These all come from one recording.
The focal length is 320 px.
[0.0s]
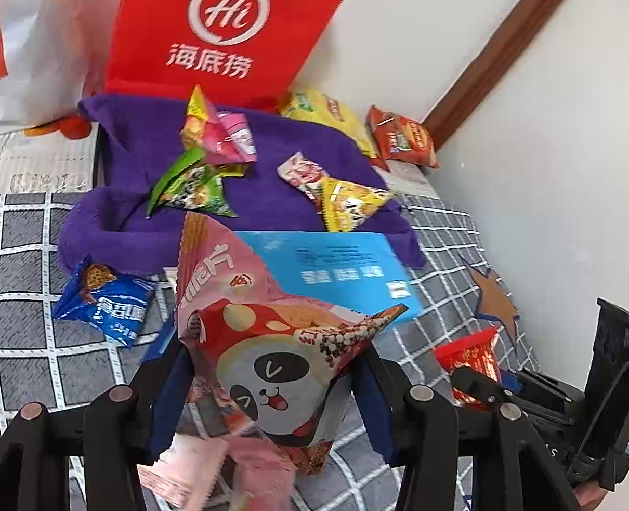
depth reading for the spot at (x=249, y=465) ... 15.7 cm.
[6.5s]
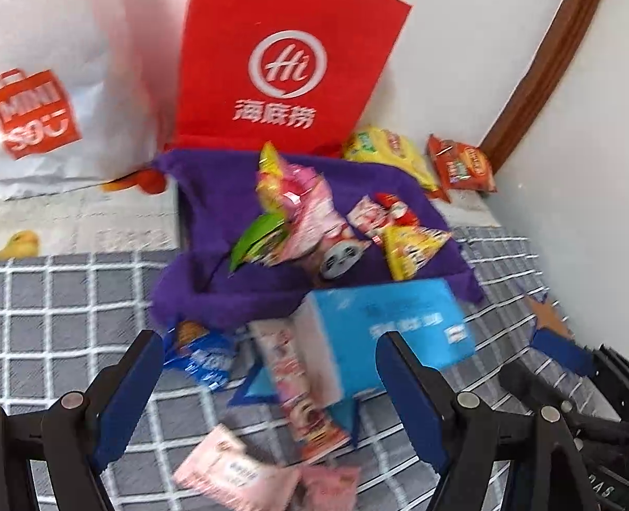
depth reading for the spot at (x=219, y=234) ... 30.0 cm.
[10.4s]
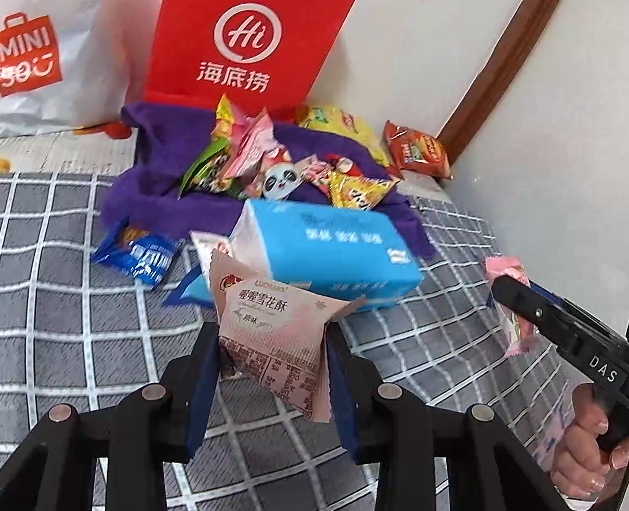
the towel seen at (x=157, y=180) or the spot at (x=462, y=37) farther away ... The spot at (x=462, y=37).
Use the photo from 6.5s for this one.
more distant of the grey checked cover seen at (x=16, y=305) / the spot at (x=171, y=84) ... The spot at (x=171, y=84).
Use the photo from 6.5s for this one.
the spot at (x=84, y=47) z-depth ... 16.9 cm.
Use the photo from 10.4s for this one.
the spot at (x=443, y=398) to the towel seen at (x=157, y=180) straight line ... 33.9 cm.
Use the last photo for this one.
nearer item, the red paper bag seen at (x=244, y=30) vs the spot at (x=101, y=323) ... The spot at (x=101, y=323).
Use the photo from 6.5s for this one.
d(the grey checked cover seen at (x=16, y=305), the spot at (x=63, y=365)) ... 7.2 cm.
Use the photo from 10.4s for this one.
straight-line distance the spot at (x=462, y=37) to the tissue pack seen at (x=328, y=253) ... 62.8 cm.
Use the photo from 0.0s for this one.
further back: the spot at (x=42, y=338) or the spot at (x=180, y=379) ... The spot at (x=42, y=338).
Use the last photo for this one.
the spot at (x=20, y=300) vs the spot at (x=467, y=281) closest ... The spot at (x=20, y=300).
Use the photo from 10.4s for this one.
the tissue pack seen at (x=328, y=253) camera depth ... 24.5 cm.
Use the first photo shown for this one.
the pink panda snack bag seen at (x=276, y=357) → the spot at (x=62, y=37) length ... 33.1 cm.
